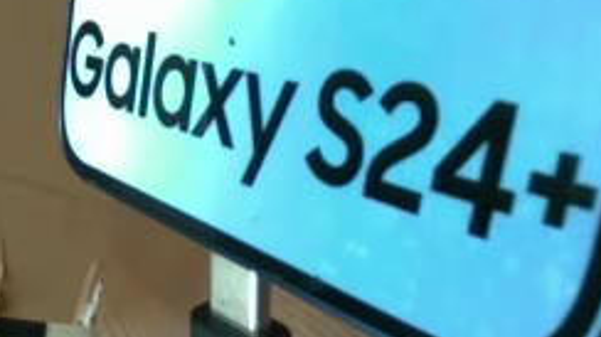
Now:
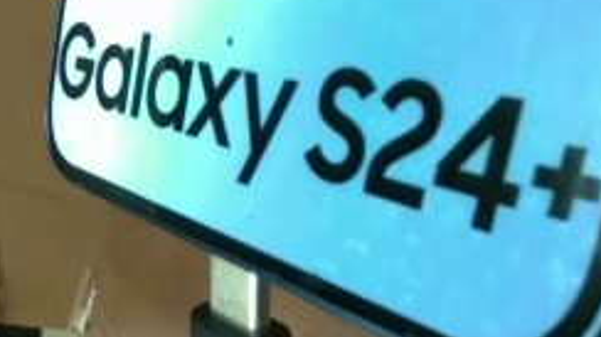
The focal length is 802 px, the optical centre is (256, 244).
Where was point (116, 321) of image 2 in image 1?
[122, 315]
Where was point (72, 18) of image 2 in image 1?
[82, 16]
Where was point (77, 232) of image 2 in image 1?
[83, 227]
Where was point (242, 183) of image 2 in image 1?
moved
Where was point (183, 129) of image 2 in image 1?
moved
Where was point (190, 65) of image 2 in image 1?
moved
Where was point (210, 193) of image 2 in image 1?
moved
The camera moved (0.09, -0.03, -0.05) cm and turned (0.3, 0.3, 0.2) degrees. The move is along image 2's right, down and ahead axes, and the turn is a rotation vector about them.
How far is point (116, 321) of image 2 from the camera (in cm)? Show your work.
Match in image 1: (122, 315)
Lens distortion: small
Without the rotation = (122, 315) rotated by (-0.3, -0.3, -0.2) degrees = (118, 320)
Parallax in x = 118 - 116 = 2 px, too small to triangulate
Depth ≈ 82.6 cm
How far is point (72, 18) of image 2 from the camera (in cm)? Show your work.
Match in image 1: (82, 16)
Lens distortion: small
Without the rotation = (82, 16) rotated by (-0.3, -0.3, -0.2) degrees = (77, 21)
Parallax in x = 77 - 72 = 5 px, too small to triangulate
Depth ≈ 9.2 cm
